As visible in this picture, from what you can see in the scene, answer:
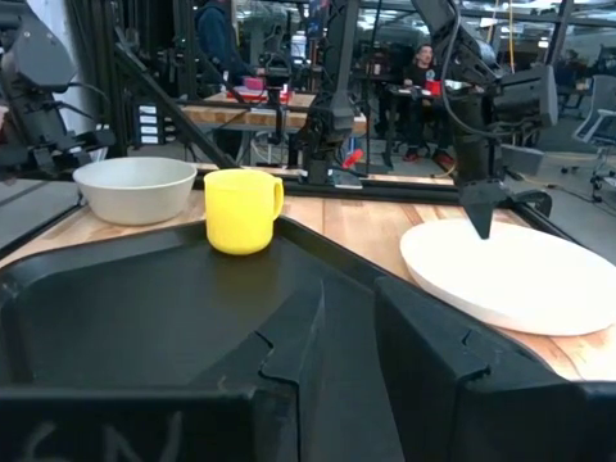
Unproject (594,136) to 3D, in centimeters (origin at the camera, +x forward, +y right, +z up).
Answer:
(420.3, 296.6, 97.6)

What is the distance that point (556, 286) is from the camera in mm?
495

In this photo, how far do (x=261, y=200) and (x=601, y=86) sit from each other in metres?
4.908

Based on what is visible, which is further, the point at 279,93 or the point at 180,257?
the point at 279,93

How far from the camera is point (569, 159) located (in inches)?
177.32

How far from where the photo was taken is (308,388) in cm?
7.6

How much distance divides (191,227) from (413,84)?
3.773 metres

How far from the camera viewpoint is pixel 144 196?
0.565 metres

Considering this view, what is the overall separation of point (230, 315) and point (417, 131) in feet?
13.124

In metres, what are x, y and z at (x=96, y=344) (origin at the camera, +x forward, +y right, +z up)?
(0.356, -0.179, -0.096)

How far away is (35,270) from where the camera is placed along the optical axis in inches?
17.31

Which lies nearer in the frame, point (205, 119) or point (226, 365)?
point (226, 365)

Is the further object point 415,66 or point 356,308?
point 415,66

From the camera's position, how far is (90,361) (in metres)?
0.336

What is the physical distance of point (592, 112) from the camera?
4159 mm

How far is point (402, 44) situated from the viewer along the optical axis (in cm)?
394.0

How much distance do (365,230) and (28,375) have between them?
0.440 m

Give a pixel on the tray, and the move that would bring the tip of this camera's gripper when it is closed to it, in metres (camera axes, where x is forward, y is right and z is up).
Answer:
(140, 308), offset (0.299, -0.176, -0.057)
